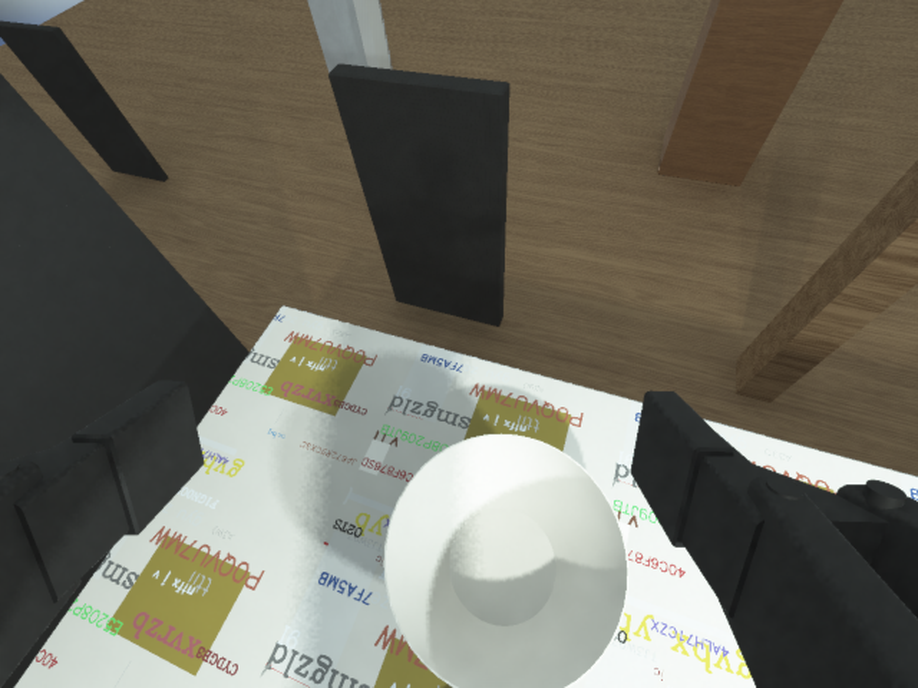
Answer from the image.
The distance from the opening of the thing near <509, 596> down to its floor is 7 cm.
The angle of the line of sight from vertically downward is 33 deg.
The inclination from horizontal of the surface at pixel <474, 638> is 59 deg.
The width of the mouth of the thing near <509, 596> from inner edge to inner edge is 15 cm.
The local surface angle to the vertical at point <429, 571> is 30 deg.
